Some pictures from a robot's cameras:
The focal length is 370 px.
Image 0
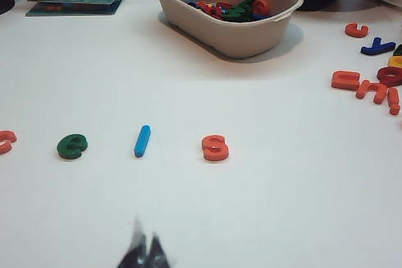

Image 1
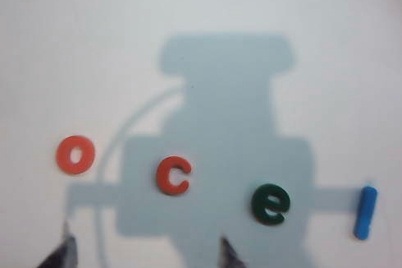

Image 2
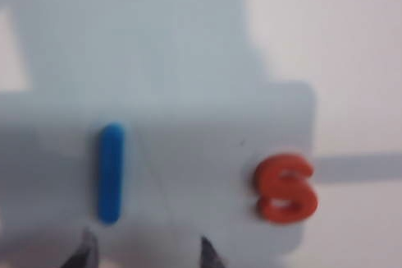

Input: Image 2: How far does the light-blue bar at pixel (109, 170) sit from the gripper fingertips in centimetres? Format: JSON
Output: {"value_cm": 3.1}
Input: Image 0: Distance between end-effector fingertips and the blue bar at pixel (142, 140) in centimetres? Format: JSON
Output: {"value_cm": 20.4}
